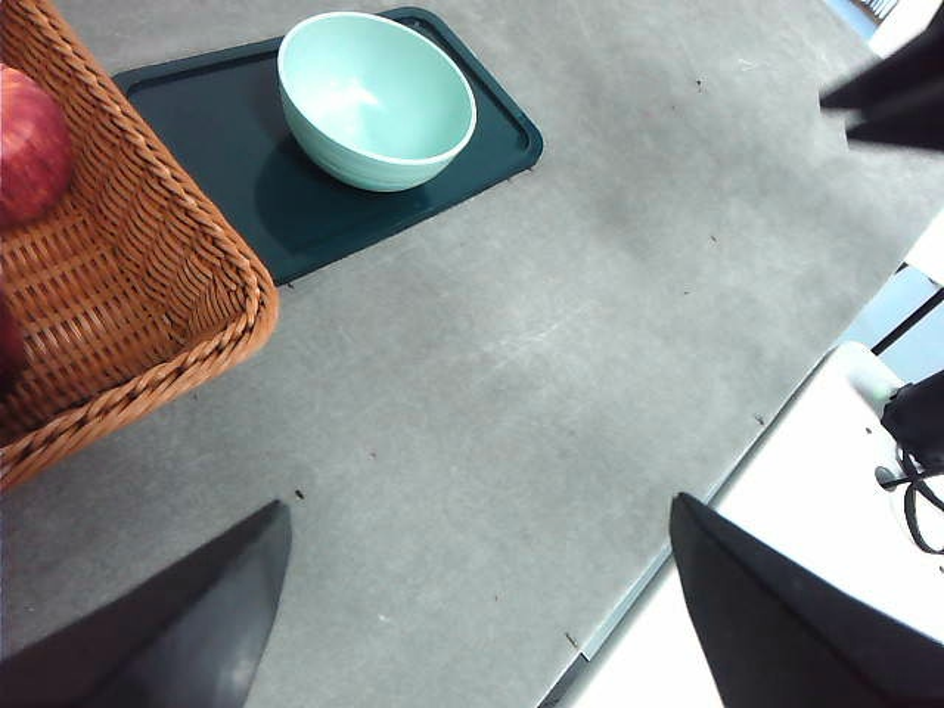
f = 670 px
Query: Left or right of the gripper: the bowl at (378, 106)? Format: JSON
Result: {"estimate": "left"}
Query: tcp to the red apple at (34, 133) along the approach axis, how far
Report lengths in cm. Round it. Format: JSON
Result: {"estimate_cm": 20}
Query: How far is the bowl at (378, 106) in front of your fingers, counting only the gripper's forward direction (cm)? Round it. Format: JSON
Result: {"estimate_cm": 39}
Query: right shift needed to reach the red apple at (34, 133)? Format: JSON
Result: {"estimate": false}
